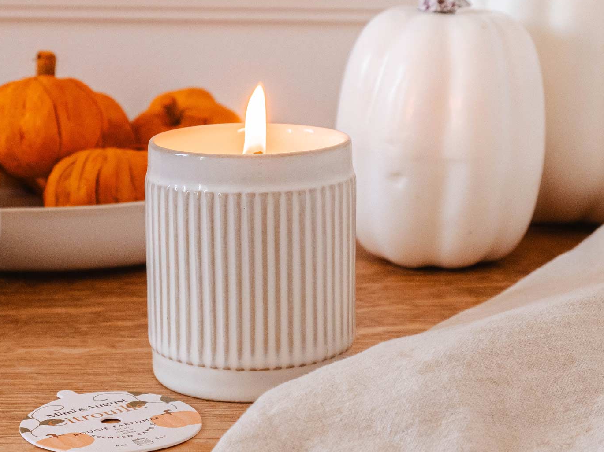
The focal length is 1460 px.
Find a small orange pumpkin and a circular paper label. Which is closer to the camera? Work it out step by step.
Small orange pumpkin: pixel (39, 120), depth ≈ 70.1 cm
Circular paper label: pixel (109, 423), depth ≈ 54.0 cm
Depths: 54.0 < 70.1
Closer: circular paper label
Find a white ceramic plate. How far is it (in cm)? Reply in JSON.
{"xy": [69, 235], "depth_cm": 67.9}
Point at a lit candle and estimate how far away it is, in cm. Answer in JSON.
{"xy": [247, 251], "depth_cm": 54.5}
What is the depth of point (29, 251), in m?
0.684
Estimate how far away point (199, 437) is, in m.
0.531
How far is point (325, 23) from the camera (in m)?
0.893
